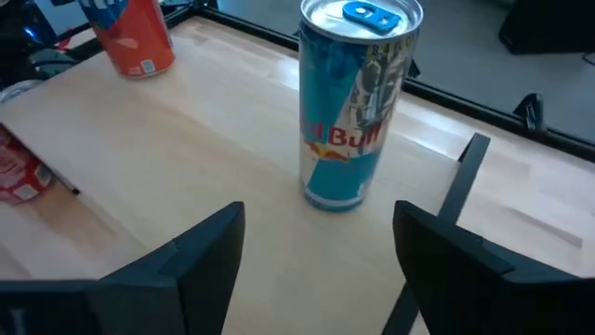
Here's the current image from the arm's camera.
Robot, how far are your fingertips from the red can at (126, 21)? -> 27.5 centimetres
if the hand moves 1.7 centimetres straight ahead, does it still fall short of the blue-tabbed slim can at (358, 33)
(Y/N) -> Y
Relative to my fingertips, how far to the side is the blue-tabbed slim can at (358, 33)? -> 1.4 centimetres to the right
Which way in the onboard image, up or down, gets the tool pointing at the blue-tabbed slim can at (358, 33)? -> up
